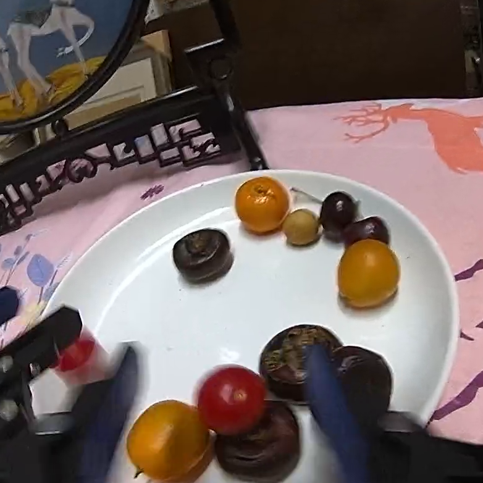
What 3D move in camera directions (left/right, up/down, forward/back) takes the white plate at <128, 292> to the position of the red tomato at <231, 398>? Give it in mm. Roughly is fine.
75 to the right, 26 down and 138 back

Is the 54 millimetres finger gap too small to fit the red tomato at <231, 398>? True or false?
false

